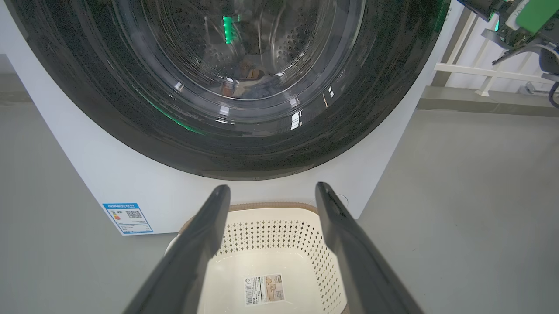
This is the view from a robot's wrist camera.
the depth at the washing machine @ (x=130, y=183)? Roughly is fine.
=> 39 centimeters
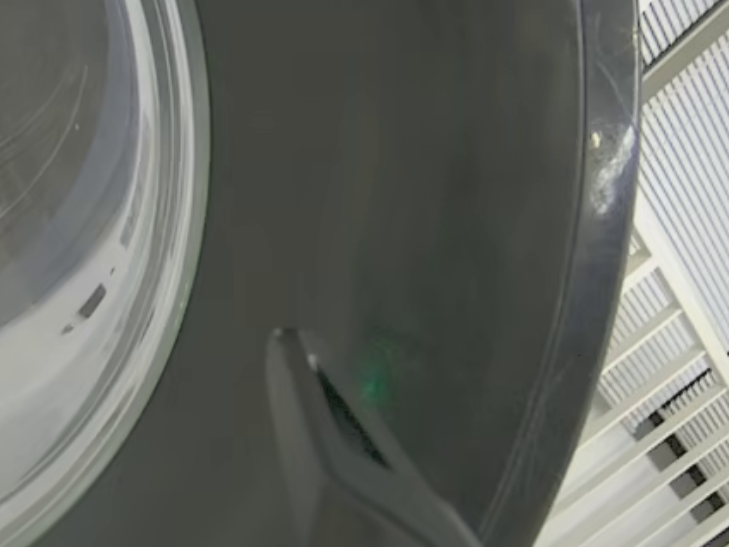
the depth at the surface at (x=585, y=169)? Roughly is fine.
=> 20 centimeters
